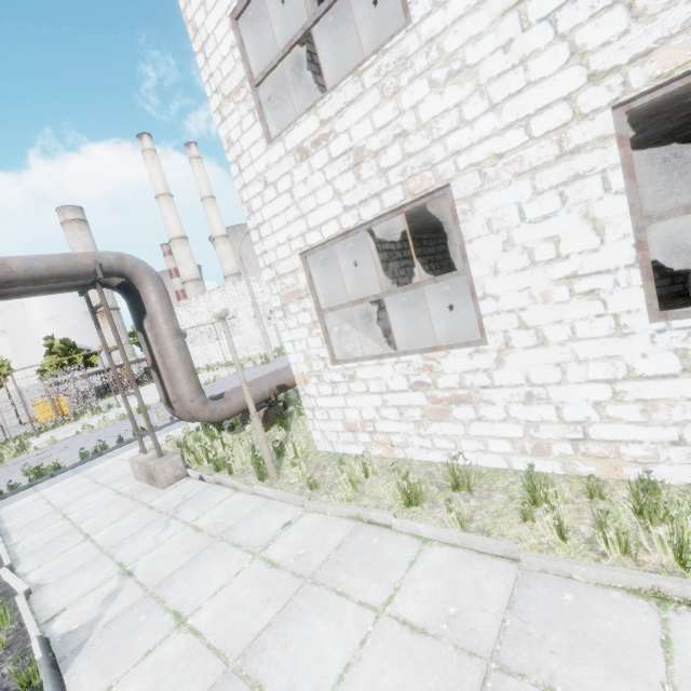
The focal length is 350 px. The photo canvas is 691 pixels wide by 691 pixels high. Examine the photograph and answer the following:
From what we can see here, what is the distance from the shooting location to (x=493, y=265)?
424cm

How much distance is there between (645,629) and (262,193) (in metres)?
7.17

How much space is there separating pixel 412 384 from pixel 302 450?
3.16 metres

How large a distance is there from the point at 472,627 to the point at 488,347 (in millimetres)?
2987

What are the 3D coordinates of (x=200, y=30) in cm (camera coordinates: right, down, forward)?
(-260, -564, 620)

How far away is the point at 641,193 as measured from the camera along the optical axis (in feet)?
32.8

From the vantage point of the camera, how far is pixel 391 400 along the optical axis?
5777 mm

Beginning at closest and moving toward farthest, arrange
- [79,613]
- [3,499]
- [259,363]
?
[79,613], [3,499], [259,363]

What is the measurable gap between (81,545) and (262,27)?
10.9m

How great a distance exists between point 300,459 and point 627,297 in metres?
5.54

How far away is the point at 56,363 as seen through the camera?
133ft

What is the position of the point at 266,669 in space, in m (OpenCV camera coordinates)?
(-0.69, 2.80, 2.98)

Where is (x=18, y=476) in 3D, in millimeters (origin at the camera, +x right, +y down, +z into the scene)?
(-12186, 4894, 12891)

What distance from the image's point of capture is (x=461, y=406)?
16.5 ft

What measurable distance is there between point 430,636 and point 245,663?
1.68 m

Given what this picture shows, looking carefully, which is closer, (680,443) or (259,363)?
(680,443)

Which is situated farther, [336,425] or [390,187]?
[336,425]

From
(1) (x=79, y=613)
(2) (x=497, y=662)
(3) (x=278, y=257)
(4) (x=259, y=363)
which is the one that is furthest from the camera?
(4) (x=259, y=363)

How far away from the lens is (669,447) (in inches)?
144

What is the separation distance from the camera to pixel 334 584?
3.69 meters

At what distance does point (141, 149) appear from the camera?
1898 inches

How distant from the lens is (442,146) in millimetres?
4242

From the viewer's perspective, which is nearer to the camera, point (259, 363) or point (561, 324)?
point (561, 324)
